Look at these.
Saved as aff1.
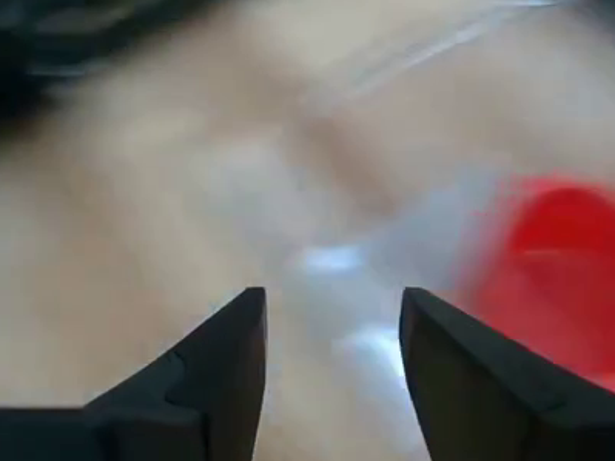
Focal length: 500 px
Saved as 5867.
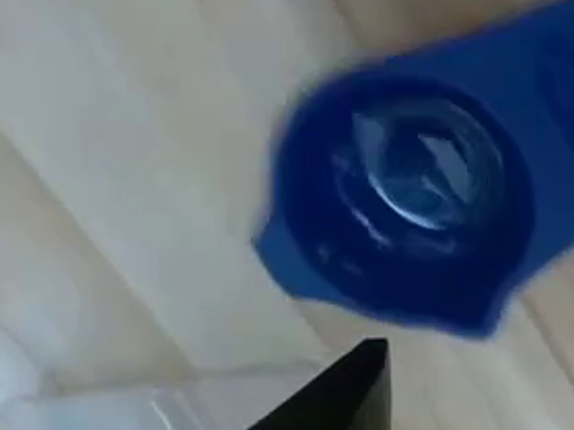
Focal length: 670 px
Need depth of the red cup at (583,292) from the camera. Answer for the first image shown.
~0.254 m
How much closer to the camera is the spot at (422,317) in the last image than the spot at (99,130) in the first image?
0.166 m
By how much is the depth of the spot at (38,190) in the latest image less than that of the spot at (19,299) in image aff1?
0.075 m
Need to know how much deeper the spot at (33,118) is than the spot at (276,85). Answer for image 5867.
~0.034 m
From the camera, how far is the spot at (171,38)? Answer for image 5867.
~0.157 m
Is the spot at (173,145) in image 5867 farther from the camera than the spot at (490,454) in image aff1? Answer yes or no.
yes
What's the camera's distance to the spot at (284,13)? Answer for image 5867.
~0.142 m
